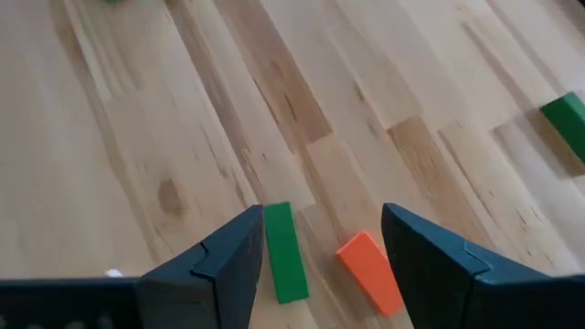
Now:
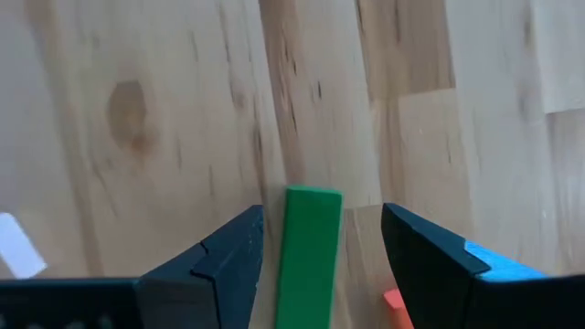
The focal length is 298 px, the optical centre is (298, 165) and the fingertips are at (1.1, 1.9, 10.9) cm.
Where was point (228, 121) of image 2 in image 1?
[221, 185]
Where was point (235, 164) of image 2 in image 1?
[231, 206]
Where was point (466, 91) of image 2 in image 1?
[340, 131]
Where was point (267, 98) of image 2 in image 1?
[238, 167]
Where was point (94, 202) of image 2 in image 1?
[159, 249]
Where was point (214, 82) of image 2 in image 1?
[209, 168]
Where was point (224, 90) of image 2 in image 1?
[215, 170]
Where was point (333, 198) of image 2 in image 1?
[286, 205]
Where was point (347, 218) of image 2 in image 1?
[299, 215]
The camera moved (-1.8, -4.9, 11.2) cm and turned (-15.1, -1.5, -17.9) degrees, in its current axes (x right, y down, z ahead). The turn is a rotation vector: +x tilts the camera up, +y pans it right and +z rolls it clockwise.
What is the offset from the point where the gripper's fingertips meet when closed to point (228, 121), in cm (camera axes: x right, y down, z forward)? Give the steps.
In image 1: (221, 185)
Lens distortion: small
Corrected for the turn = (221, 185) rotated by (15.1, 1.5, 17.9) degrees = (237, 83)
Shift in y = 83 − 121 = -38 px
Pixels from centre = 83 − 165 = -82 px
Depth = (focal length × move down − pixels from centre × move ahead) ÷ shift = (298 × (-4.9) − (-82) × 11.2) ÷ (-38) = (-1460.2 − (-918.4)) ÷ (-38) = -541.8 ÷ (-38) = 14.3 cm
Right of the camera = (x − centre x) × depth ÷ focal length = (228 − 298) × 14.3 ÷ 298 = -3.4 cm
Down from the camera = (y − centre y) × depth ÷ focal length = (121 − 165) × 14.3 ÷ 298 = -2.1 cm
Offset = (right, down, depth) − fingertips = (-3.4, -2.1, 14.3) − (1.1, 1.9, 10.9) = (-4.5, -4.0, 3.4) cm
Between the fingers? no
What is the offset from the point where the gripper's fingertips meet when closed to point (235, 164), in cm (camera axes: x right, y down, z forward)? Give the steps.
In image 1: (231, 206)
Lens distortion: small
Corrected for the turn = (231, 206) rotated by (15.1, 1.5, 17.9) degrees = (241, 107)
Shift in y = 107 − 164 = -57 px
Pixels from centre = 107 − 165 = -58 px
Depth = (focal length × move down − pixels from centre × move ahead) ÷ shift = (298 × (-4.9) − (-58) × 11.2) ÷ (-57) = (-1460.2 − (-649.6)) ÷ (-57) = -810.6 ÷ (-57) = 14.2 cm
Right of the camera = (x − centre x) × depth ÷ focal length = (235 − 298) × 14.2 ÷ 298 = -3.0 cm
Down from the camera = (y − centre y) × depth ÷ focal length = (164 − 165) × 14.2 ÷ 298 = 0.0 cm
Offset = (right, down, depth) − fingertips = (-3.0, 0.0, 14.2) − (1.1, 1.9, 10.9) = (-4.1, -1.9, 3.3) cm
Between the fingers? no
